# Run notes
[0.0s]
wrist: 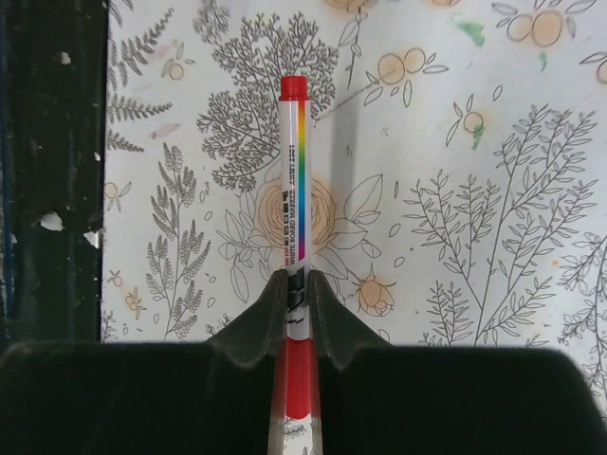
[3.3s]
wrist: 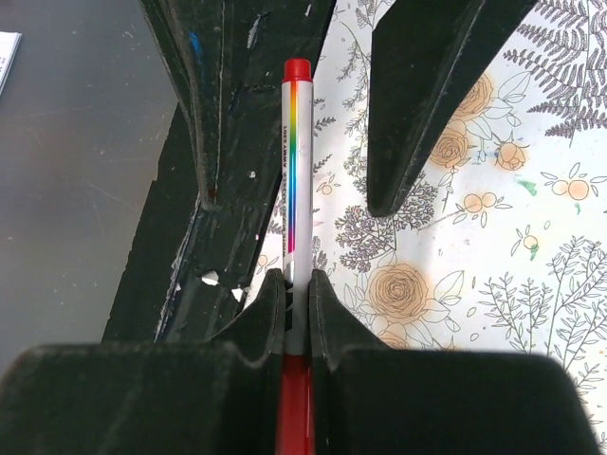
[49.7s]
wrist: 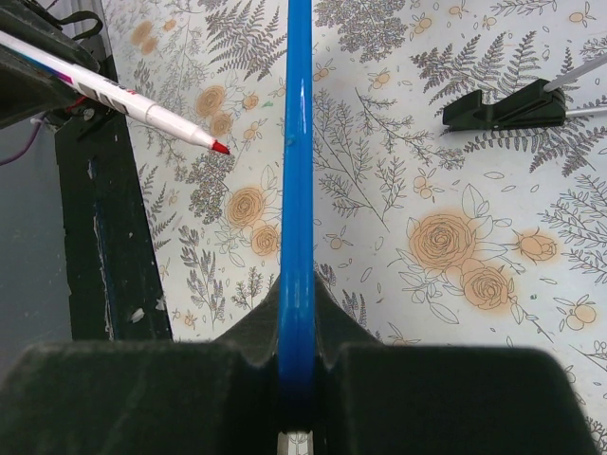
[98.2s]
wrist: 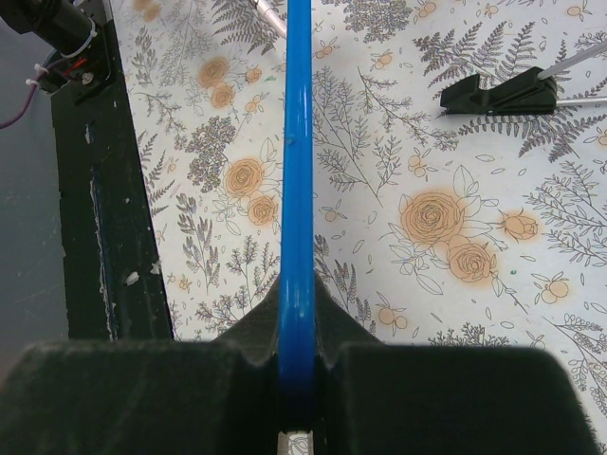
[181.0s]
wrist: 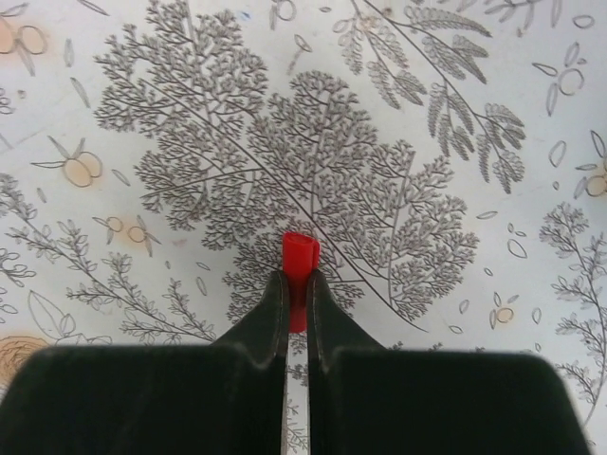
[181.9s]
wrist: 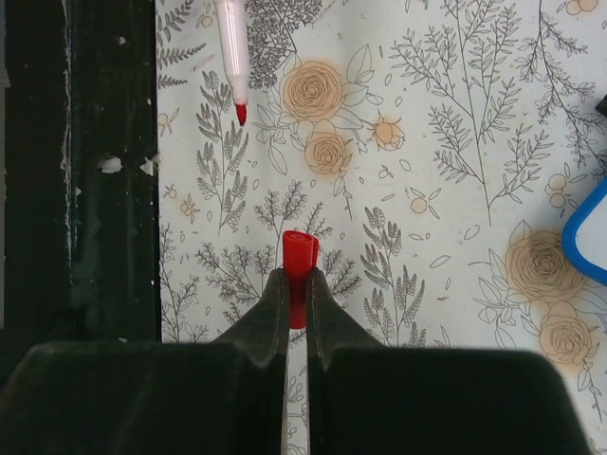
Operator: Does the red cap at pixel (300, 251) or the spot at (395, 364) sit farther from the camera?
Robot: red cap at pixel (300, 251)
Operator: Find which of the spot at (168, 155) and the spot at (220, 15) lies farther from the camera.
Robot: spot at (168, 155)
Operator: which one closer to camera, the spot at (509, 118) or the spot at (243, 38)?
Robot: spot at (243, 38)
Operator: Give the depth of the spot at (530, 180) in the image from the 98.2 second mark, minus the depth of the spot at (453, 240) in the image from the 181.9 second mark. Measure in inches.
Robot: 1.3
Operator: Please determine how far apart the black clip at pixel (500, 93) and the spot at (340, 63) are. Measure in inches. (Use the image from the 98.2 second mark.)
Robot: 5.8
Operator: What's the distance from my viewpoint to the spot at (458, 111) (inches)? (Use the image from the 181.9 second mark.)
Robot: 8.6
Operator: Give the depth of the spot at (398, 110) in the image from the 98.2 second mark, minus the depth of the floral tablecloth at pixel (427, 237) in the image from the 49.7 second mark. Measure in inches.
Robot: 1.8
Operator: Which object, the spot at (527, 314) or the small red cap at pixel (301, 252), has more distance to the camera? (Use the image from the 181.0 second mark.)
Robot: spot at (527, 314)
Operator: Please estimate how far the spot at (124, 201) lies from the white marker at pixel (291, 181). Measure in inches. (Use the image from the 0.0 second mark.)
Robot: 4.5
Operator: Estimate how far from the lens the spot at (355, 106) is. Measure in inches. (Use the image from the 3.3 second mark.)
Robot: 11.2
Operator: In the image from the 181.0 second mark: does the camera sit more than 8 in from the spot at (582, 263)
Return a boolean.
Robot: false
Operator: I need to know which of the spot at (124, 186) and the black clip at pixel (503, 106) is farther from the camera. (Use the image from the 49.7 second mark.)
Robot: spot at (124, 186)
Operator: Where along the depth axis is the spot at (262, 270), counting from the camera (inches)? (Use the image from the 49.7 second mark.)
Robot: 12.1
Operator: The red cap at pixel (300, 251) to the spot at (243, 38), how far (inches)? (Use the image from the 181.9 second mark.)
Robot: 2.9
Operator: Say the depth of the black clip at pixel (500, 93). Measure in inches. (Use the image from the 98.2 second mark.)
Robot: 10.0
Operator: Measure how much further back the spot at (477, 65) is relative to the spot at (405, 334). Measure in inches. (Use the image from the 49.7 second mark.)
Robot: 1.5
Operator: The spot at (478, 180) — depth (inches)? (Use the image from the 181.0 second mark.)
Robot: 5.4
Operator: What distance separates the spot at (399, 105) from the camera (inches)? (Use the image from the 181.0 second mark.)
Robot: 5.0
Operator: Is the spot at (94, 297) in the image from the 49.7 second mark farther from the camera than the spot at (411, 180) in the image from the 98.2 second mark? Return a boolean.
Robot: true
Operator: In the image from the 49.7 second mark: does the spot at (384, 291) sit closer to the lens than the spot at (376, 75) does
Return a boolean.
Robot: true
